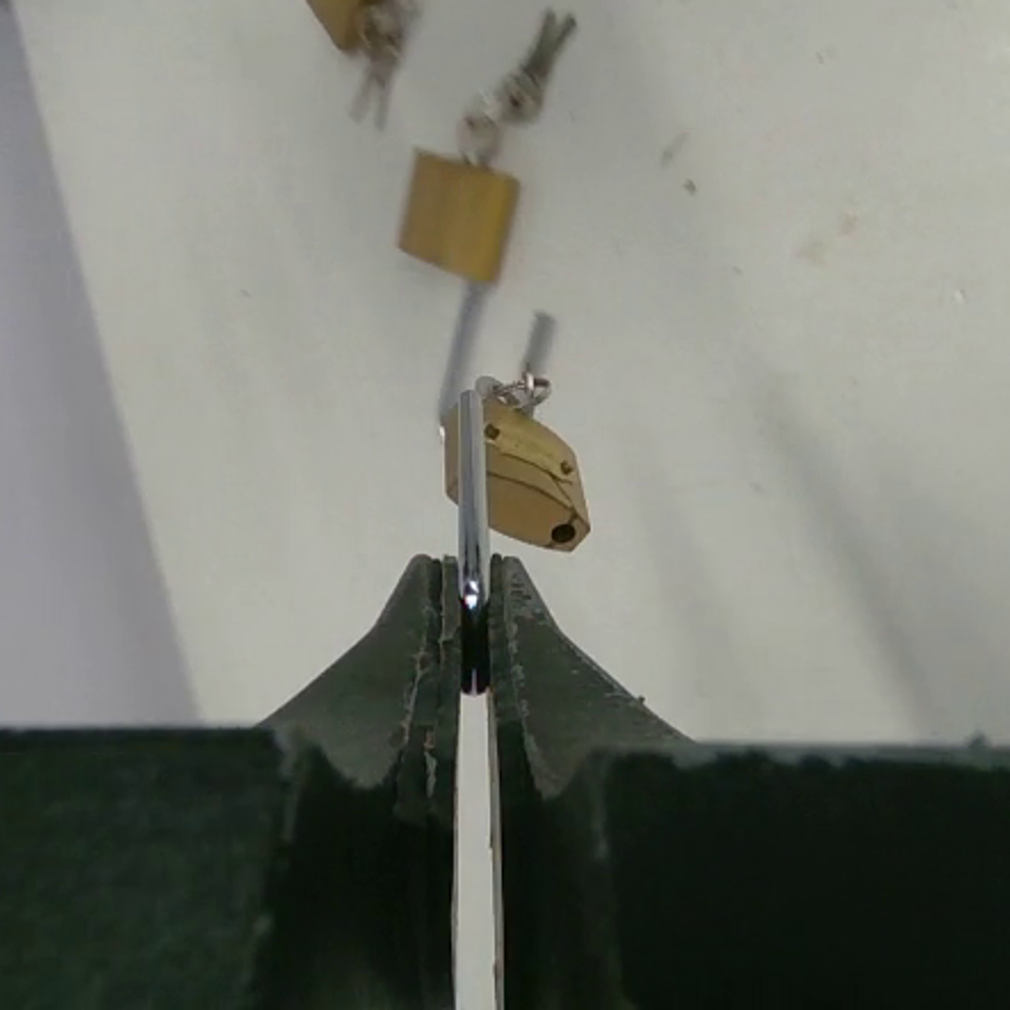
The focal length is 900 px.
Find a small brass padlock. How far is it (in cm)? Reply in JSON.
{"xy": [463, 201], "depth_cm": 38.0}
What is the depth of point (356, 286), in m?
0.45
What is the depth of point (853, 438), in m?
0.29
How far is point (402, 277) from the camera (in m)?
0.43
